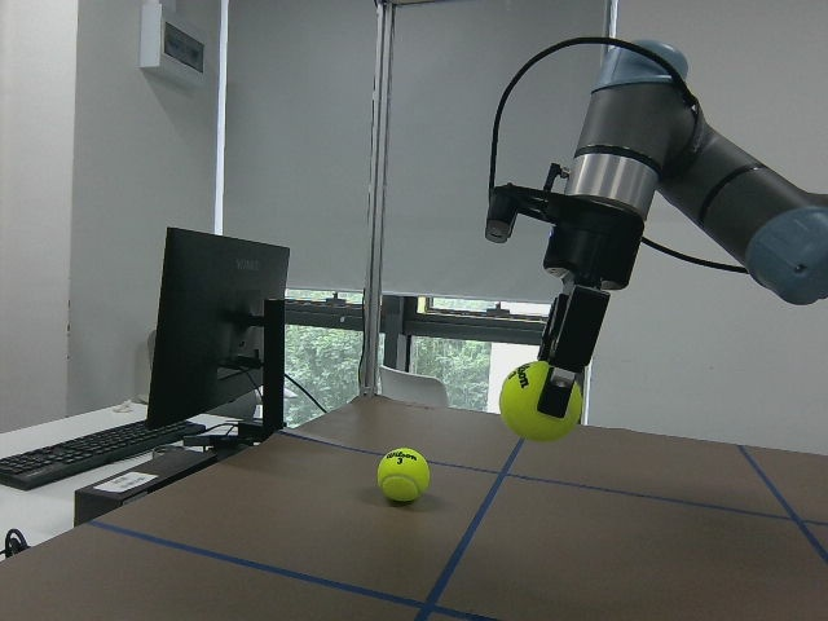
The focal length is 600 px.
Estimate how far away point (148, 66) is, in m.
2.351
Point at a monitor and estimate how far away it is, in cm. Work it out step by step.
Location: (220, 330)
Endpoints: (215, 409), (221, 236)
Size in pixels = √((221 - 215)² + (409 - 236)²) = 173 px
Real size ≈ 31.7 cm
Depth = focal length × real size / size in pixels = 600 × 31.7 / 173 = 109.9 cm
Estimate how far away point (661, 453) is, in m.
1.089
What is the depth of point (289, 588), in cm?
56.1
